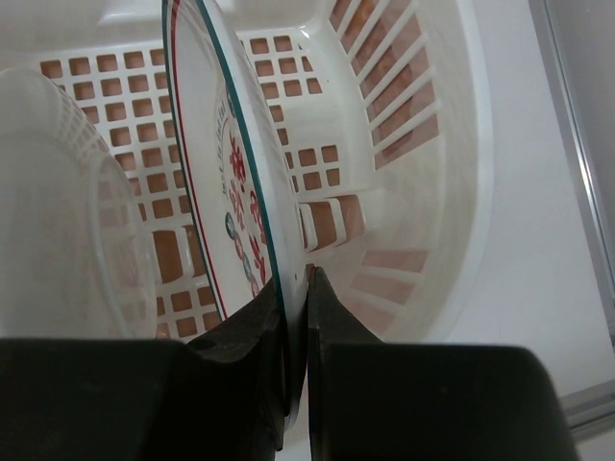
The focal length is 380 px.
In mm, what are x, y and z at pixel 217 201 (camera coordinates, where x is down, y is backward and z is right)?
(-15, -218, -57)

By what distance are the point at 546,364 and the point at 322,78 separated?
14.24 inches

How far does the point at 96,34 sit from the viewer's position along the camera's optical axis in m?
0.305

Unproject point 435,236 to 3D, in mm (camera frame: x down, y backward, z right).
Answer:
(5, -223, 71)

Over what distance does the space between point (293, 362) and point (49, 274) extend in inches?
5.30

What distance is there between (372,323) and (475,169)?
111 mm

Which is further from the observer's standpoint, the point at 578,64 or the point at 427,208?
the point at 578,64

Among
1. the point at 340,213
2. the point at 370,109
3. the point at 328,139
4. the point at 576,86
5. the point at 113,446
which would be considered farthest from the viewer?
the point at 576,86

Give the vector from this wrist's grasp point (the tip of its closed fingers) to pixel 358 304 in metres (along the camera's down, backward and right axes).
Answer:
(0.037, -0.126, 0.037)

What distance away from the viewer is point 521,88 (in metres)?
0.401

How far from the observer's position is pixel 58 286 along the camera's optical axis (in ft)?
0.456

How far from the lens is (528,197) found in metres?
0.391

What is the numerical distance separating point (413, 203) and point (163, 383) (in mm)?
243

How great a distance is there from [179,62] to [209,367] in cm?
18.4

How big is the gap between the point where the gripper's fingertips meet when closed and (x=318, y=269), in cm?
1.1

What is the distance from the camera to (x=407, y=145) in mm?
271

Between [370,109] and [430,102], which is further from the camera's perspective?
[370,109]

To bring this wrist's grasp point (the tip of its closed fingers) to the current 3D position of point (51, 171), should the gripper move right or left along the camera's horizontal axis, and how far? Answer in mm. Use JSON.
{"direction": "left", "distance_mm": 101}

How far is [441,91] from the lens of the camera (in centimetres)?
22.8

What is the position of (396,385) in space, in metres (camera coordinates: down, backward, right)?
(0.013, -0.032, 0.007)

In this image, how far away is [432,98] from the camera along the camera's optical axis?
0.238m

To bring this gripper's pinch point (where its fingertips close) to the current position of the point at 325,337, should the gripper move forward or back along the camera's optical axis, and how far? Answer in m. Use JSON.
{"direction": "back", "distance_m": 0.069}

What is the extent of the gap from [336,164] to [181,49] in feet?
0.619

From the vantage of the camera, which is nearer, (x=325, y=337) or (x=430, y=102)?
(x=325, y=337)

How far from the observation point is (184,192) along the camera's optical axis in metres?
0.318

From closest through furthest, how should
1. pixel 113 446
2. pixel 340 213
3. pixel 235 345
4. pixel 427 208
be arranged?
pixel 113 446, pixel 235 345, pixel 427 208, pixel 340 213

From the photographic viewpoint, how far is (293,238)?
10.7 cm
